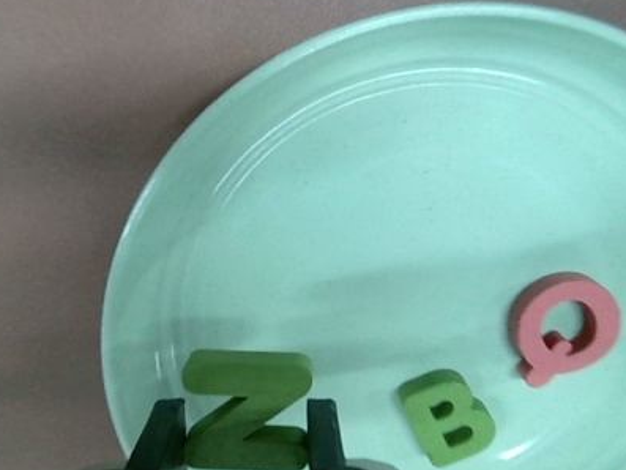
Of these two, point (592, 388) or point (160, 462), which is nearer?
point (160, 462)

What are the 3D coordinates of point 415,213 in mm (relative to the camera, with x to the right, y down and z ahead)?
(31, -7, 186)

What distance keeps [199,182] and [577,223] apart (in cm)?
11.5

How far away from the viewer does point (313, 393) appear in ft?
0.67

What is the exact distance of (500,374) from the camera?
0.20 metres

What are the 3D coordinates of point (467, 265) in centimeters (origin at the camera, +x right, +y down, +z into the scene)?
(4.8, 0.9, 19.2)

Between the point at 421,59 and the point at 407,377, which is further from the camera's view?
the point at 407,377

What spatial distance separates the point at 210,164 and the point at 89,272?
2.32 inches

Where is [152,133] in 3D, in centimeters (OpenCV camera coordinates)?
(-4.8, -3.0, 17.9)

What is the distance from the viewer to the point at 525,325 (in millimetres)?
195

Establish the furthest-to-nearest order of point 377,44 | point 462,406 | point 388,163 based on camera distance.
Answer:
point 462,406
point 388,163
point 377,44

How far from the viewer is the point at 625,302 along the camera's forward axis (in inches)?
7.79

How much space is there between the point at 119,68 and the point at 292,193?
0.205 ft

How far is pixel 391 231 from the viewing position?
0.19 metres

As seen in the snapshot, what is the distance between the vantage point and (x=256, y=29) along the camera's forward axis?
0.17 m

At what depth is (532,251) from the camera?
0.629 ft

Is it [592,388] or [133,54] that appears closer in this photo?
[133,54]

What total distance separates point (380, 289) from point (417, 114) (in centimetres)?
5.5

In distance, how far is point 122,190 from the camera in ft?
0.60

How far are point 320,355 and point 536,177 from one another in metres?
0.09

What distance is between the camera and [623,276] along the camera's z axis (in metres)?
0.20

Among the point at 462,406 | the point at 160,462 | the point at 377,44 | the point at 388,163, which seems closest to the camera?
the point at 160,462
